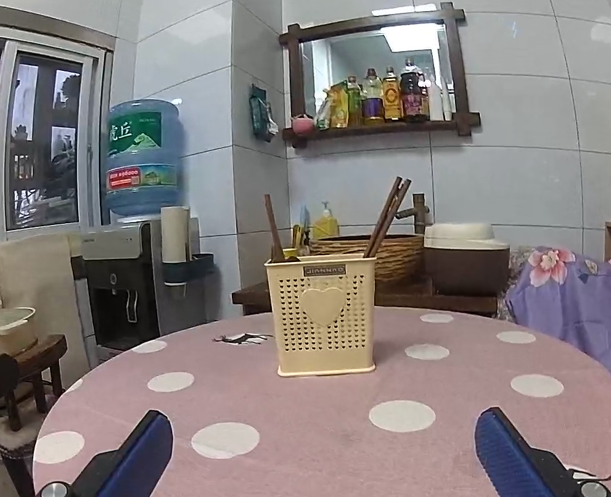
1. How far into the scene is the surface at (128, 68), counting from the camera, in m? Leave out the unit.
1.33
2. Estimate the distance between the camera and the surface at (545, 443). Give it in m. Leave out the unit.
0.26
3. Along the viewing direction, how far away is the surface at (362, 41), in m? Leave out the unit.
1.40
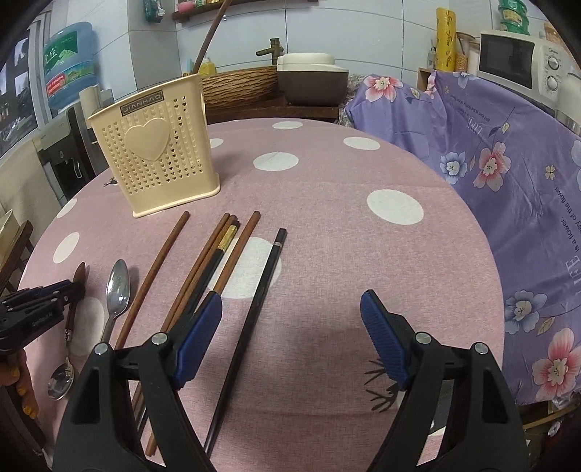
4. How far into the scene is the surface at (265, 375), counting from the camera, in m? Leave out the unit.
0.12
5. Estimate the distance between the camera and the surface at (459, 241). Give it in m. Leave out the unit.
0.19
6. Along the viewing direction, how far away is the surface at (194, 239), in m? Leave out the unit.
0.21
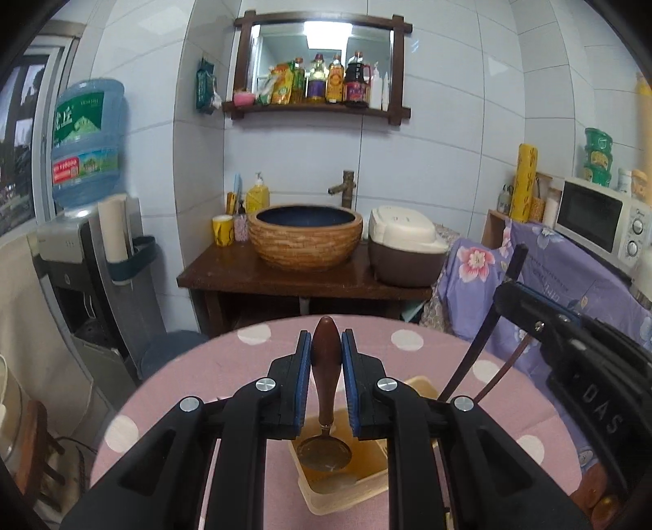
7. How far into the scene is the surface at (268, 247), counting from the camera, in m? Leave out the unit.
0.70
8. Estimate the distance between the camera and the surface at (242, 126). Give it in m. Leave out the unit.
0.88
9. Along the viewing direction, how far away is the surface at (504, 422), in m? Leave out the unit.
0.28
